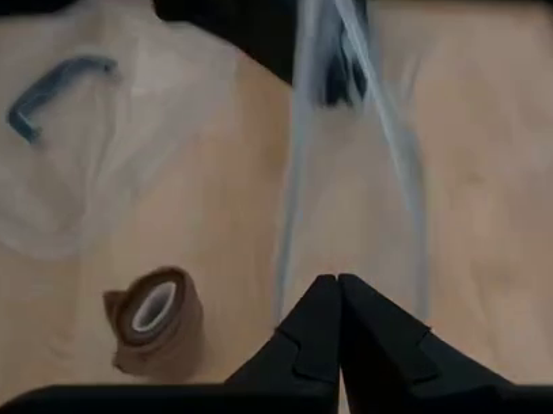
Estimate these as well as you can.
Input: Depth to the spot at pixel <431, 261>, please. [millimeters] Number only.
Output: 348
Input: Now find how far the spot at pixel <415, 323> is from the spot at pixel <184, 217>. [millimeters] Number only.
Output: 291
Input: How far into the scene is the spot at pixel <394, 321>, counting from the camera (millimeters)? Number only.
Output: 75
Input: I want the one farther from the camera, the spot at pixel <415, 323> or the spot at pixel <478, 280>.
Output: spot at pixel <478, 280>
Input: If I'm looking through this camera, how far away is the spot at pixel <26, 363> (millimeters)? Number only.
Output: 290
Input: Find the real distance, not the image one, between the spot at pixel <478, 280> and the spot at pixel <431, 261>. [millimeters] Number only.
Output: 41
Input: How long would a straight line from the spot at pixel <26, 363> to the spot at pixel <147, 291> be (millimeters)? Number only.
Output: 138
